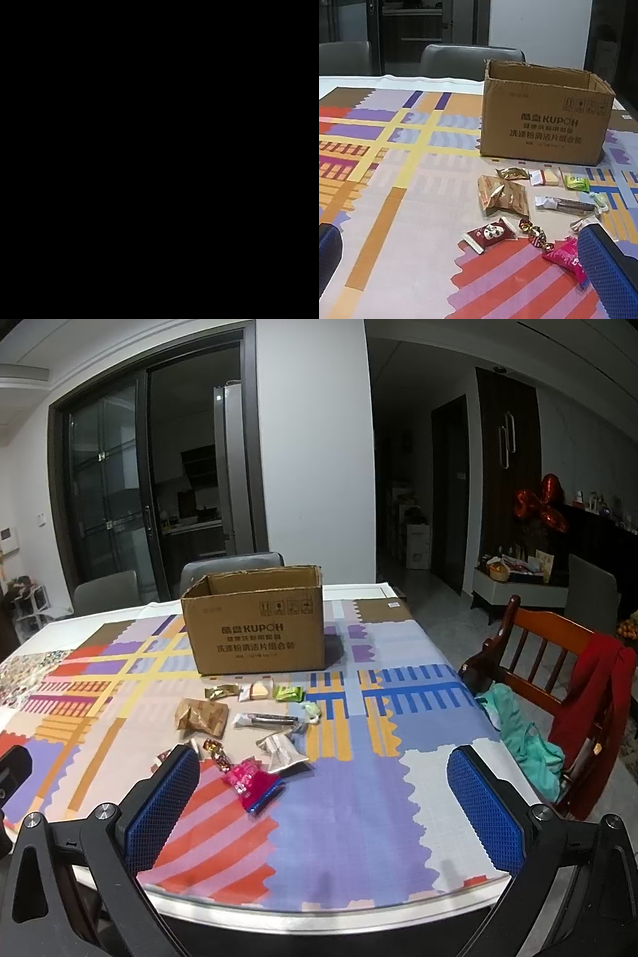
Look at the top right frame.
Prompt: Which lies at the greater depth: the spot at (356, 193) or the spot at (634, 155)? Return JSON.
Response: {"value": "spot at (634, 155)"}

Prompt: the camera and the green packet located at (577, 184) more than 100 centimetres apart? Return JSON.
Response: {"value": false}

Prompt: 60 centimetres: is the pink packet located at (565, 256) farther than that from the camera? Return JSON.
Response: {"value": false}

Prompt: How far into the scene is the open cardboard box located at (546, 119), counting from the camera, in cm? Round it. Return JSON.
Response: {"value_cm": 48}

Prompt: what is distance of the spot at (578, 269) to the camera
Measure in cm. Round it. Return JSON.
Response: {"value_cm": 30}

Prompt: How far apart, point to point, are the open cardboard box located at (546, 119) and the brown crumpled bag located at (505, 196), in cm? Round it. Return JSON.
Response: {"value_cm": 17}

